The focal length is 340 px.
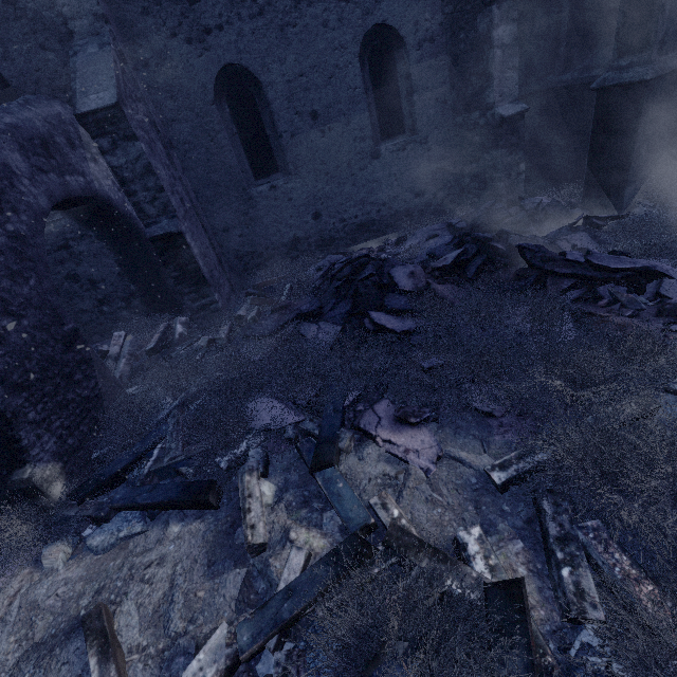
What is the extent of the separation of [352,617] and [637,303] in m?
4.70

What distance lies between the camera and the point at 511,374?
3717 mm

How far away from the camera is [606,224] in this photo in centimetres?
562

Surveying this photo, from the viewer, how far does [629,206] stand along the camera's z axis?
577 cm

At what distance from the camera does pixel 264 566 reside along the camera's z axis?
288cm

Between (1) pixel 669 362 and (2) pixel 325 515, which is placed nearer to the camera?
(2) pixel 325 515

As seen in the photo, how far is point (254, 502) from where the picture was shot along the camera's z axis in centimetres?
323

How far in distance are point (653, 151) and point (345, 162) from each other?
5368 millimetres

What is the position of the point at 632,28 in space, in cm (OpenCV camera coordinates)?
(403, -426, 465)

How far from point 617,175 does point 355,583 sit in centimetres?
692

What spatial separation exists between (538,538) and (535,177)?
8.60 meters

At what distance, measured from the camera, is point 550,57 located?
708cm

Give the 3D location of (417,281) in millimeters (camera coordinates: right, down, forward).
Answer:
(1260, -905, 5410)

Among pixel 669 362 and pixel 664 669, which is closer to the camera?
pixel 664 669

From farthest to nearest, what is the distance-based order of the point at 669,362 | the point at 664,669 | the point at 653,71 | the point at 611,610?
the point at 653,71 → the point at 669,362 → the point at 611,610 → the point at 664,669

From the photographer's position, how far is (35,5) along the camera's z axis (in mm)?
5227

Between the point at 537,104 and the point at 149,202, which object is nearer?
the point at 149,202

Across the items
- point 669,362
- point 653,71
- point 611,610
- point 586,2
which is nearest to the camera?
point 611,610

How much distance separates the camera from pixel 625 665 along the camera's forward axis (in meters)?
1.72

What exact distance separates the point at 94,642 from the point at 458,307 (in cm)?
507

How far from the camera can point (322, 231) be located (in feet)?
26.5

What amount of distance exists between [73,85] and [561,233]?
8.06 metres

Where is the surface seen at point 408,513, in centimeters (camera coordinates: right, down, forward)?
(61, 152, 294)
